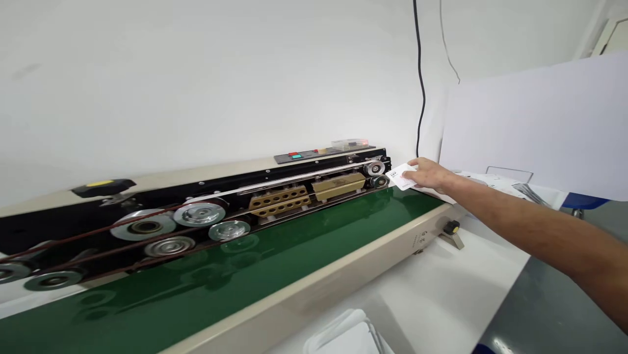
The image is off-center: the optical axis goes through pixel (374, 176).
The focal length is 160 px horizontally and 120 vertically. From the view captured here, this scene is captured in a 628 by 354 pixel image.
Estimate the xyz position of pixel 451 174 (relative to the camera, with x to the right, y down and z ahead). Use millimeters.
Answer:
(126, -5, 255)

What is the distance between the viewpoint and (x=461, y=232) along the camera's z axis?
40.3 centimetres

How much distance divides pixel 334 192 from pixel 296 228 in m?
0.12

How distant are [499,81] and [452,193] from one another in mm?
825

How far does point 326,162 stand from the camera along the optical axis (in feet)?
1.10

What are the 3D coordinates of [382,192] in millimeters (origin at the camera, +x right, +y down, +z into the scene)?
(19, 52, 404)

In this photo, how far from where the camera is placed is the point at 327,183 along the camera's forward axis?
31.2cm

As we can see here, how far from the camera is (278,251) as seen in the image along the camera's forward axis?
293 millimetres

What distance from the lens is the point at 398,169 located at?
379mm

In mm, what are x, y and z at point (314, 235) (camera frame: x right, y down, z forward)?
(-127, 161, 325)

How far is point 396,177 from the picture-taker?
363 mm

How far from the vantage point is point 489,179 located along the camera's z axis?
49.9cm

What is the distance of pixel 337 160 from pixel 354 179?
0.07 m

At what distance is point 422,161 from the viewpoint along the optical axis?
0.31 meters

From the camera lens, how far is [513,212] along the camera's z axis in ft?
0.68
